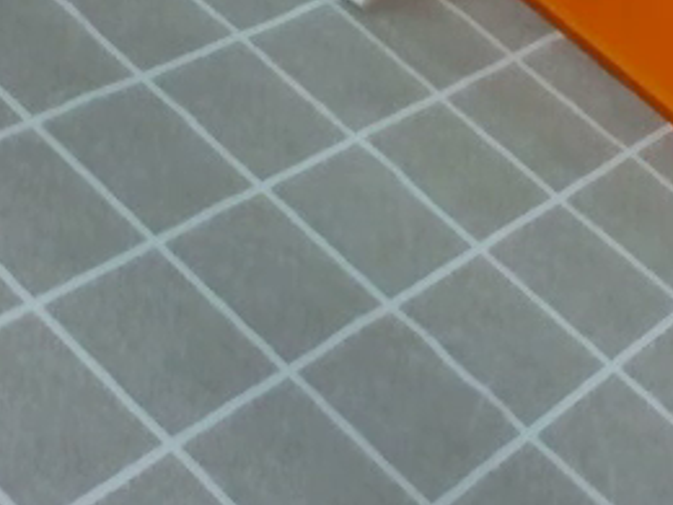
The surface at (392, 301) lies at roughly 0.400 m from the camera.
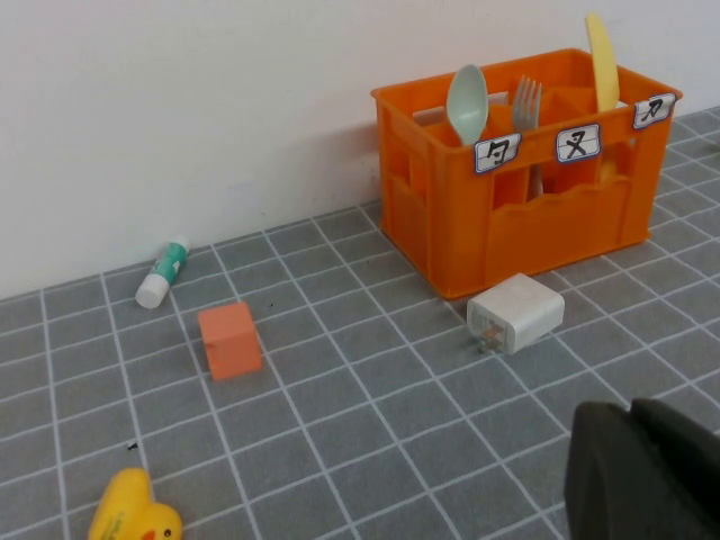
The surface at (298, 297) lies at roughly 0.560 m from the camera.
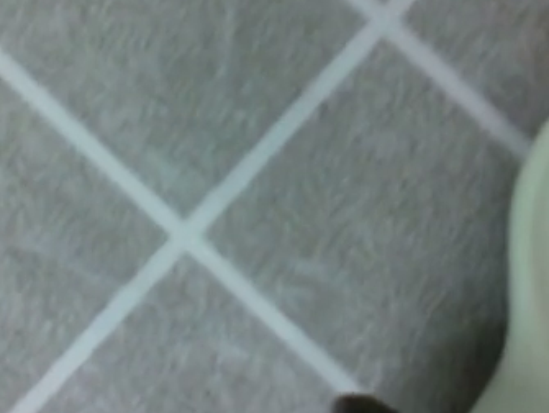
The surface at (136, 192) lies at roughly 0.139 m from the camera.
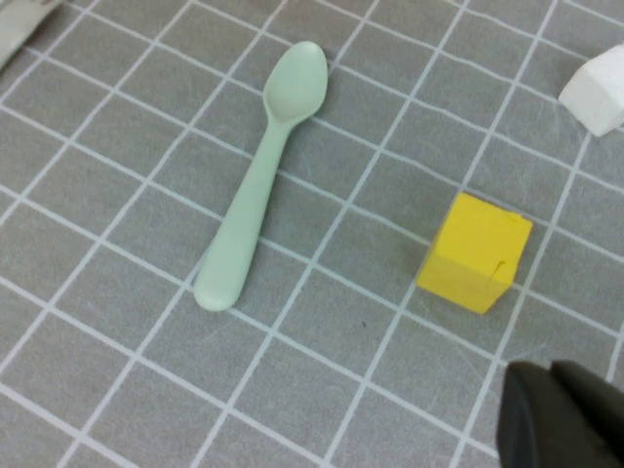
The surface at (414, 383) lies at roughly 0.269 m from the camera.
